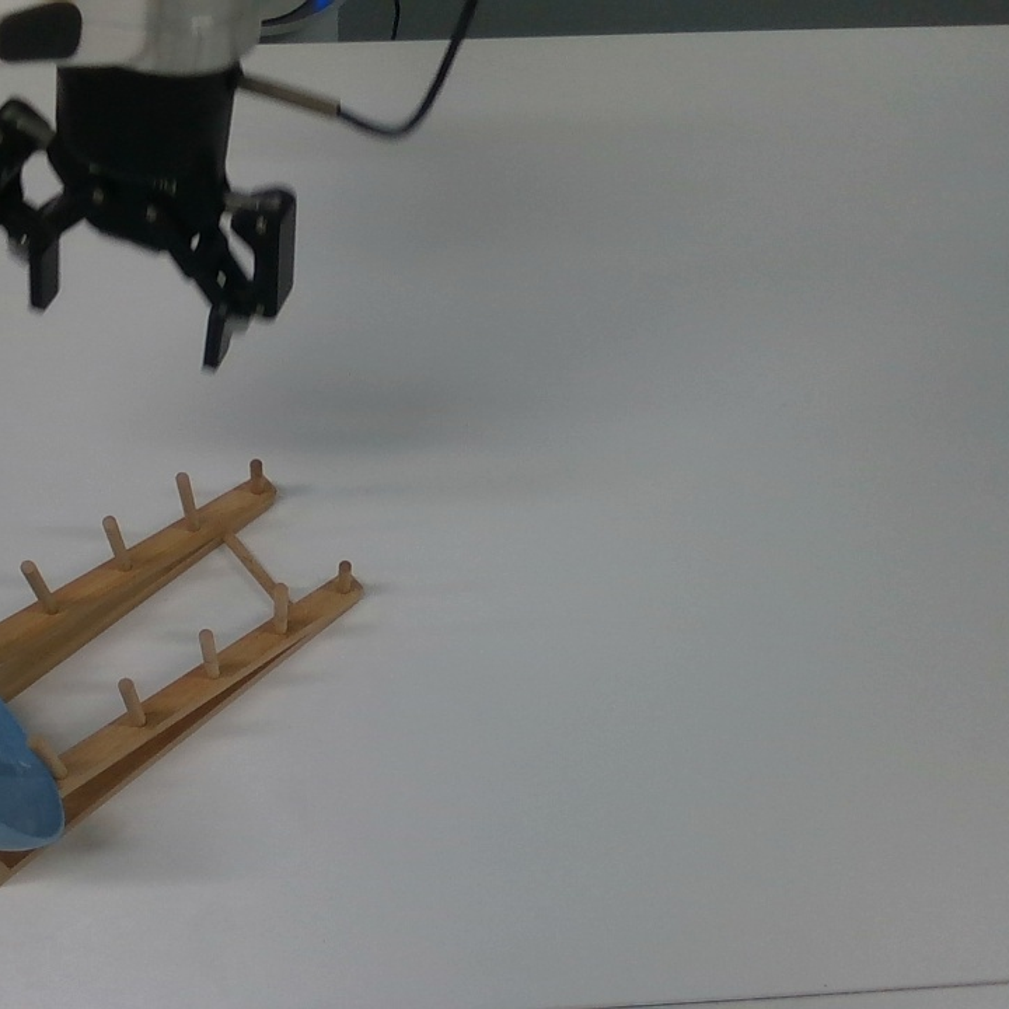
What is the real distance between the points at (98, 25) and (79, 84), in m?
0.046
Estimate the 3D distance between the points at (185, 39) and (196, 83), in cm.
3.0
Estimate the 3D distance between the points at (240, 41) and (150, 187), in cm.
8.8
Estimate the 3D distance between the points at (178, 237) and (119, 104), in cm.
7.6
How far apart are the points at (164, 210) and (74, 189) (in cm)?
4.5
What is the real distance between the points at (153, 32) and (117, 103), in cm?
4.0
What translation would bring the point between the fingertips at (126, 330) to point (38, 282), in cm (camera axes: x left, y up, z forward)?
4.0, 2.1, -1.8
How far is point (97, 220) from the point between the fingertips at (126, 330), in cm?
7.1
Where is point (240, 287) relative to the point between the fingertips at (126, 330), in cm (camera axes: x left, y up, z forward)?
-6.1, 1.4, -4.0
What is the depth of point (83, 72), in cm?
49.3
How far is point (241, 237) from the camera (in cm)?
55.7
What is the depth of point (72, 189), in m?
0.565
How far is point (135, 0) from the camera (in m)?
0.453
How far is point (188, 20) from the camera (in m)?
0.465
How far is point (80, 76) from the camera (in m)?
0.497
